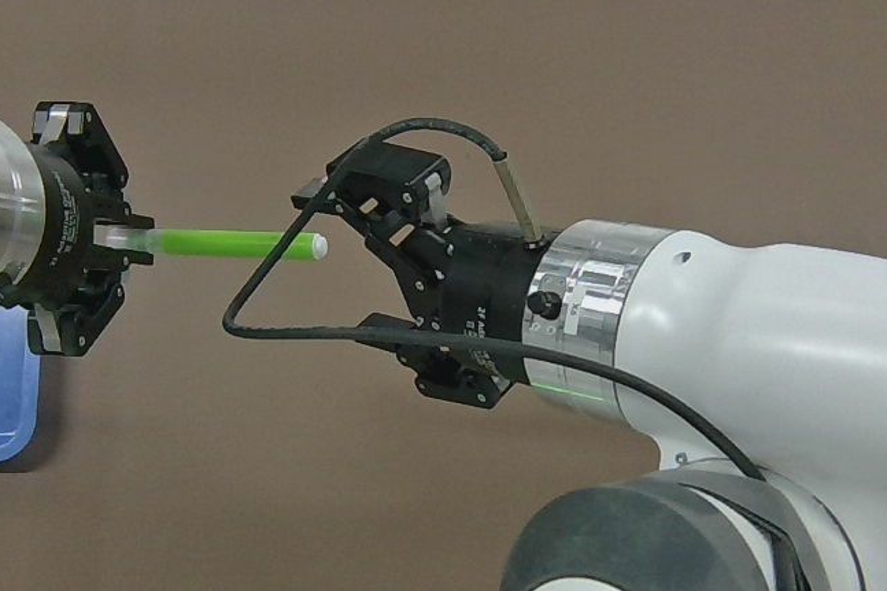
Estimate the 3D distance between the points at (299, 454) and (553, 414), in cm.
23.7
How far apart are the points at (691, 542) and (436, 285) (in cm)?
22.0
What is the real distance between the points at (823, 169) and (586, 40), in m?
0.262
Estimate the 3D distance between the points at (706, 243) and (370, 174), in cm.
16.5
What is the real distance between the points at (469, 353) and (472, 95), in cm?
53.6
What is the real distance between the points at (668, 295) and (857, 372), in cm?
7.7
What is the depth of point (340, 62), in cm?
92.6
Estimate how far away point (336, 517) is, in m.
0.855
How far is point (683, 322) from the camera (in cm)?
35.8
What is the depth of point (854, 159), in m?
0.909
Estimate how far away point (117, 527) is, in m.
0.851
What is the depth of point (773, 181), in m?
0.903
